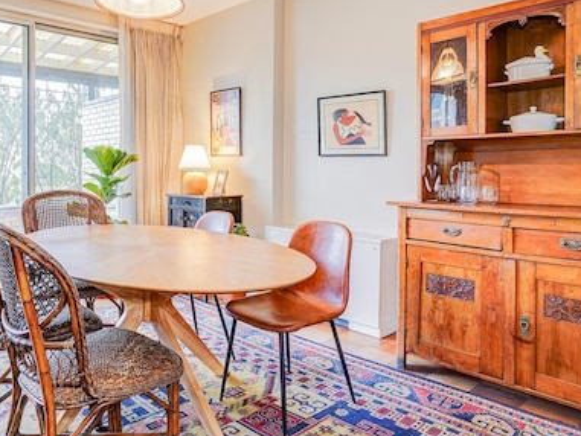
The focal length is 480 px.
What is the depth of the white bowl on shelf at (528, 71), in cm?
250.1
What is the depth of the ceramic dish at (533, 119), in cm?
246.9
